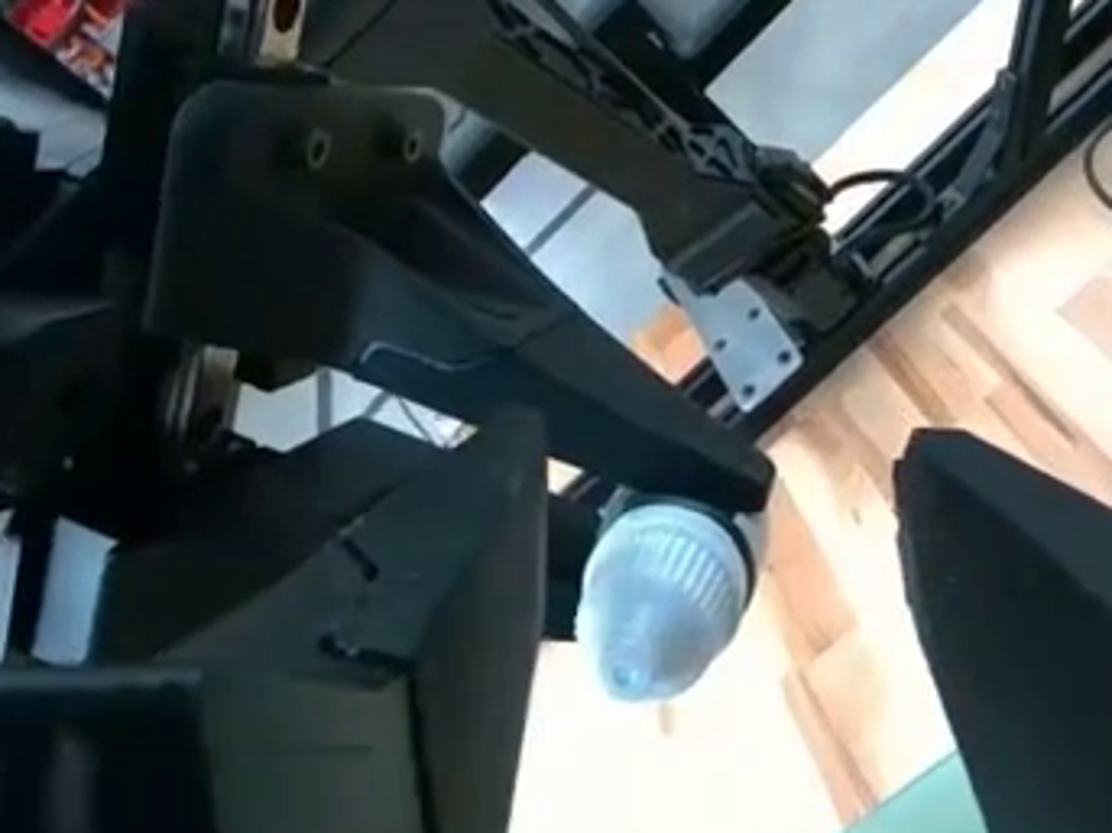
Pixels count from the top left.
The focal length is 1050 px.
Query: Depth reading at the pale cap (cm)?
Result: 10.9 cm from the camera.
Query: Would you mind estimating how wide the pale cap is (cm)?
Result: Probably around 1.8 cm.
